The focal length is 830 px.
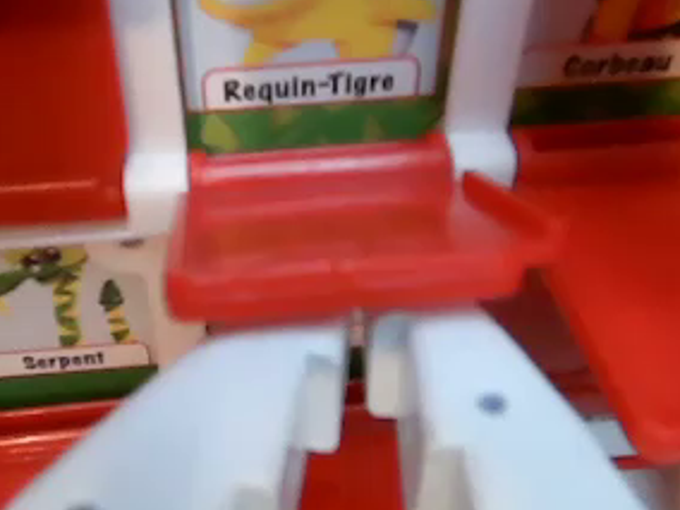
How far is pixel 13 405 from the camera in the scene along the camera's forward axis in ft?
0.356

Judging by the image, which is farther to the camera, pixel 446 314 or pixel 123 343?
pixel 123 343

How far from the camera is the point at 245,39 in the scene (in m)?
0.076

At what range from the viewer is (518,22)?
0.073 metres

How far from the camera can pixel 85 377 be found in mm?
108

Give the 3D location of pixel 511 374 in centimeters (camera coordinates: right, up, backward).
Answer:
(1.3, -0.9, -6.5)

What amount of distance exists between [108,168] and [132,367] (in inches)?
1.62

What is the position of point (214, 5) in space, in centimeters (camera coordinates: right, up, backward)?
(-1.1, 2.3, -7.3)

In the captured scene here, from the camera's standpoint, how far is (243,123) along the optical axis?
83 mm

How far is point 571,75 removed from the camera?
8.5 centimetres

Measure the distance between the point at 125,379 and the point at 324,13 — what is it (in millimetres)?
58

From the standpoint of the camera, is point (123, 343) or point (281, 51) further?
point (123, 343)

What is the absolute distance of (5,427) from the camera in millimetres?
105

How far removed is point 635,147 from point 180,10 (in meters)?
0.045

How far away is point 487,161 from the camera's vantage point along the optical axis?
8.0 cm

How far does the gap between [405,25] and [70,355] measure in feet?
0.196

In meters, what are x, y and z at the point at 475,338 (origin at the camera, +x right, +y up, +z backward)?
(0.011, -0.007, -0.069)

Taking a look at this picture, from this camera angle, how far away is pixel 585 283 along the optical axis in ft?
0.229

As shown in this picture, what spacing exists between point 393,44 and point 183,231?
2.7 cm

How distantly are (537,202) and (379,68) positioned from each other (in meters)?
0.020
